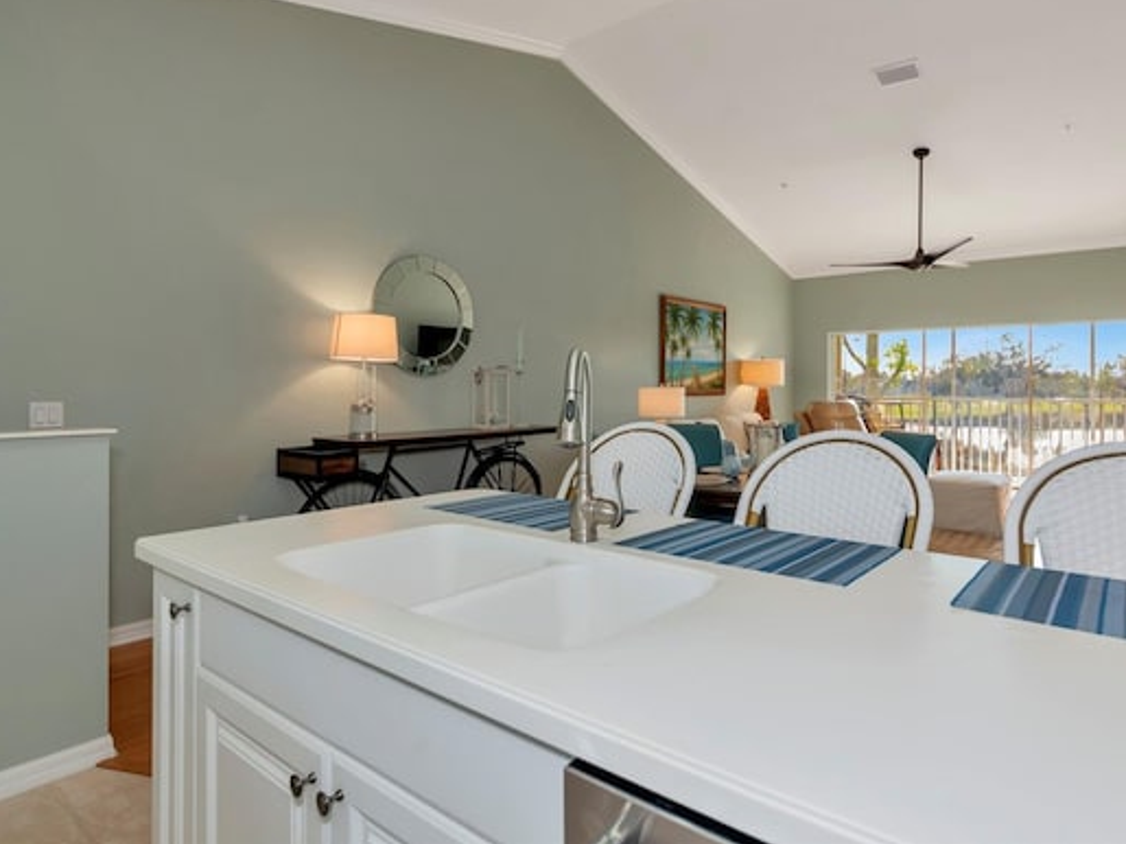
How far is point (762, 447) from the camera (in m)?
4.049
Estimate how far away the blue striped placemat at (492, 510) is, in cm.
168.6
